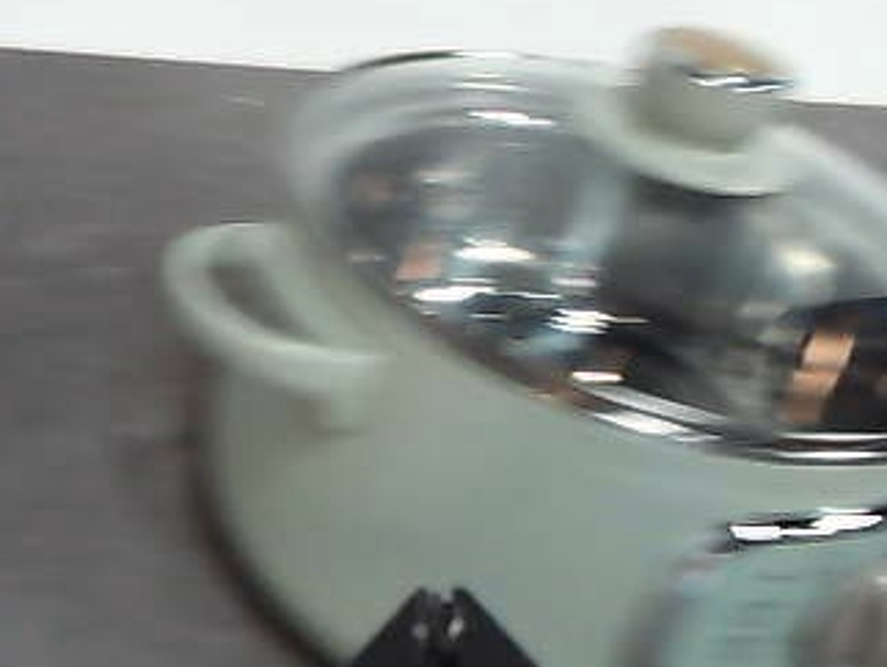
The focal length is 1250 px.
fingertips to the lid located at (634,210), forward component along the approach axis only?
1: 267 mm
2: 528 mm
Answer: 1
Check: the lid located at (634,210) lies to the left of the end effector?
1: No
2: Yes
Answer: 1
